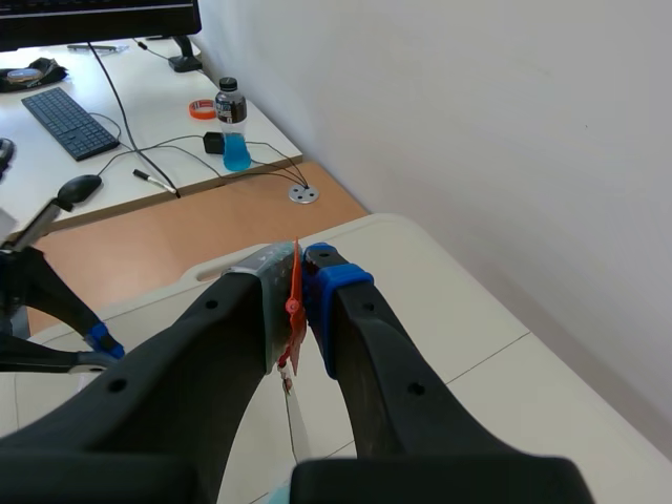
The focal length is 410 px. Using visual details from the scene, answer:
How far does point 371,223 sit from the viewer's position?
62.4 centimetres

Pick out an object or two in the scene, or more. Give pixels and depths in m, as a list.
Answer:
- orange handle [294, 306]: 0.117 m
- keyboard [65, 122]: 1.118 m

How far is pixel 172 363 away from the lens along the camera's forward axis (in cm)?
7.0

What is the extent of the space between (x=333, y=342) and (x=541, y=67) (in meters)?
0.57

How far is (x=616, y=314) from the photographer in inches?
21.85

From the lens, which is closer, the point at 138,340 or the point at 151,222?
the point at 138,340

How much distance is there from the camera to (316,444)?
0.40m

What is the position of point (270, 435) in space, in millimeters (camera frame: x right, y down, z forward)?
(-69, 180, 397)

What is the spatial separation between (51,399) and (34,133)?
990 millimetres

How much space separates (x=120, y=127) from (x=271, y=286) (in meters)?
1.24

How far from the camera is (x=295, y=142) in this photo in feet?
3.92

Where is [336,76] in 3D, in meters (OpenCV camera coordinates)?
(-0.012, -0.388, 0.916)

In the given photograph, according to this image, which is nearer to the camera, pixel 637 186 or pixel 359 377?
pixel 359 377

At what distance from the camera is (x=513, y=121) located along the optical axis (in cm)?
59.2

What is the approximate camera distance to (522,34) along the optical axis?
21.18 inches

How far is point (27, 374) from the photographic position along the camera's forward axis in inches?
16.29

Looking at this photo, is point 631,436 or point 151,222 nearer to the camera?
point 631,436

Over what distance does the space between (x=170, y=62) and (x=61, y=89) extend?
369mm
